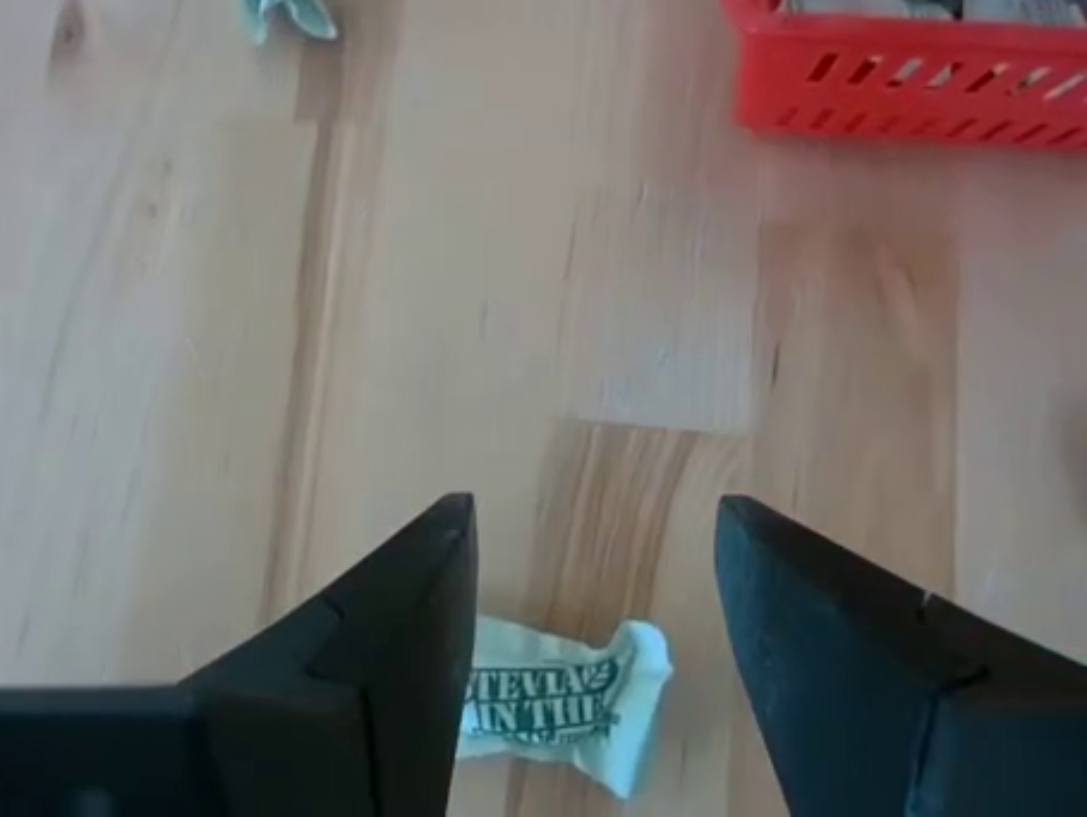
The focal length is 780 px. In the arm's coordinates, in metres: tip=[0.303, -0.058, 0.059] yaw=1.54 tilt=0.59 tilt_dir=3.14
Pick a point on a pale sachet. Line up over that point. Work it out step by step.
Pale sachet: at (561, 698)
Where the gripper would land: (584, 547)
Gap right in the picture ≈ -0.005 m
Gap up in the picture ≈ -0.028 m
Picture right, in the arm's axes = (cos(yaw), sin(yaw)) = (cos(1.54), sin(1.54)) = (0.031, 1.000)
Picture up, in the arm's axes = (-sin(yaw), cos(yaw)) = (-1.000, 0.031)
Move = gap right * picture right + gap up * picture up = -0.005 * (0.031, 1.000) + (-0.028) * (-1.000, 0.031) = (0.028, -0.006) m
Target = tip + move = (0.303, -0.058) + (0.028, -0.006) = (0.331, -0.064) m
Distance to move = sqrt(0.028^2 + (-0.006)^2) = 0.029 m
Lined up before moving (within 0.02 m)? 0.029 >= 0.02, so no
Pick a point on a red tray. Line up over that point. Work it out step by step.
Red tray: at (1035, 87)
Where the gripper would land: (584, 547)
Gap right in the picture ≈ 0.080 m
Gap up in the picture ≈ 0.076 m
Picture right, in the arm's axes = (cos(yaw), sin(yaw)) = (cos(1.54), sin(1.54)) = (0.031, 1.000)
Picture up, in the arm's axes = (-sin(yaw), cos(yaw)) = (-1.000, 0.031)
Move = gap right * picture right + gap up * picture up = 0.080 * (0.031, 1.000) + 0.076 * (-1.000, 0.031) = (-0.074, 0.082) m
Target = tip + move = (0.303, -0.058) + (-0.074, 0.082) = (0.229, 0.024) m
Distance to move = sqrt((-0.074)^2 + 0.082^2) = 0.110 m
Lined up before moving (within 0.02 m)? 0.110 >= 0.02, so no
